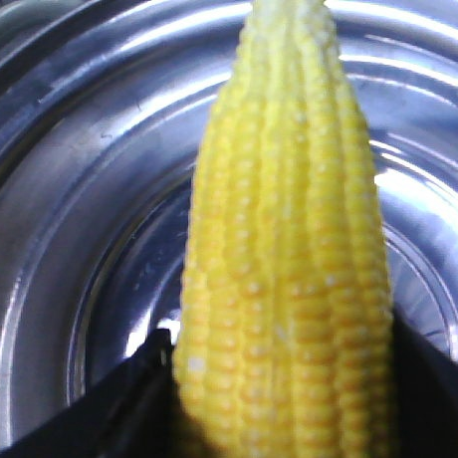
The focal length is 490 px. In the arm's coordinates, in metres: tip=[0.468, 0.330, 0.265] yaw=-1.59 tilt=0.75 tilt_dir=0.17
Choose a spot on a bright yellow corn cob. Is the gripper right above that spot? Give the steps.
Bright yellow corn cob: at (285, 357)
Going straight down, the gripper lands at: (284, 362)
Error right in the picture ~ 0.005 m
Error up in the picture ~ -0.003 m
Picture right, in the arm's axes = (cos(yaw), sin(yaw)) = (cos(-1.59), sin(-1.59)) = (-0.019, -1.000)
Picture up, in the arm's axes = (-sin(yaw), cos(yaw)) = (1.000, -0.019)
Move = error right * picture right + error up * picture up = 0.005 * (-0.019, -1.000) + (-0.003) * (1.000, -0.019) = (-0.003, -0.005) m
New position = tip + move = (0.468, 0.330) + (-0.003, -0.005) = (0.465, 0.325) m
Length of the move = sqrt((-0.003)**2 + (-0.005)**2) = 0.006 m
Lined up (within 0.02 m)? 0.006 < 0.02, so yes
